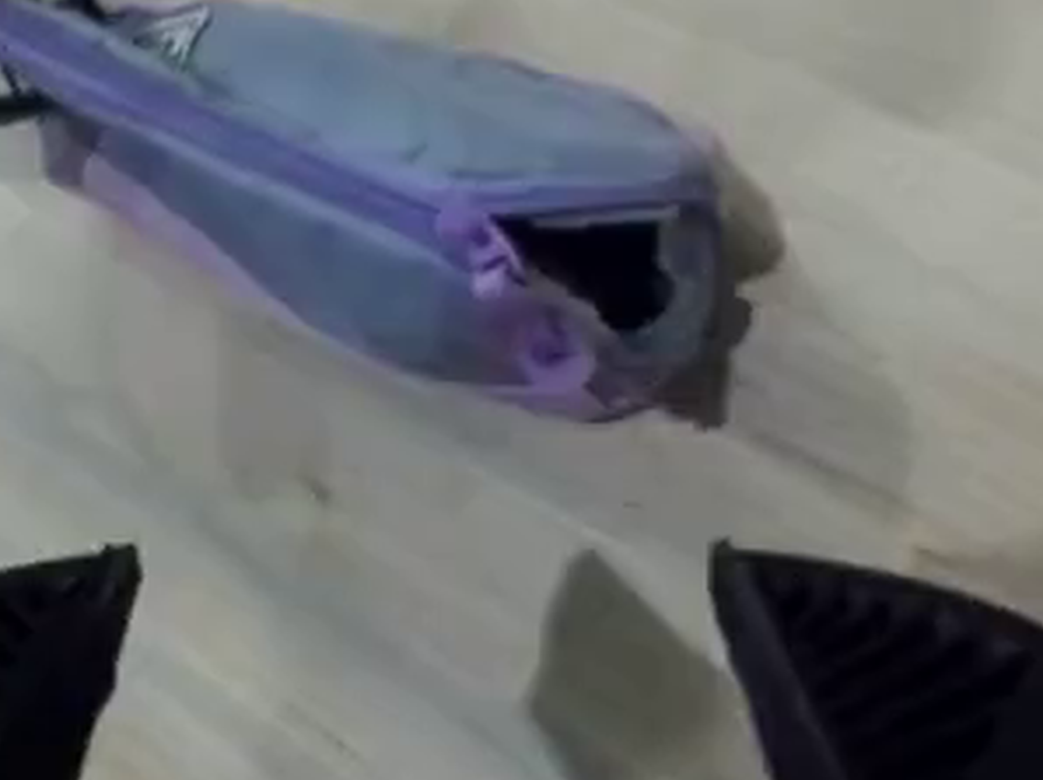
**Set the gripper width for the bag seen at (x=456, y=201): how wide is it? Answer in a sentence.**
Edge to edge, the bag seen at (x=456, y=201) spans 2.9 in.

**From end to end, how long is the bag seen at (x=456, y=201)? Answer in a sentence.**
The maximum extent of the bag seen at (x=456, y=201) is roughly 6.9 in.

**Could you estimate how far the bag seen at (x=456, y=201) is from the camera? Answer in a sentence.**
The distance from the camera to the bag seen at (x=456, y=201) is 10.9 in.

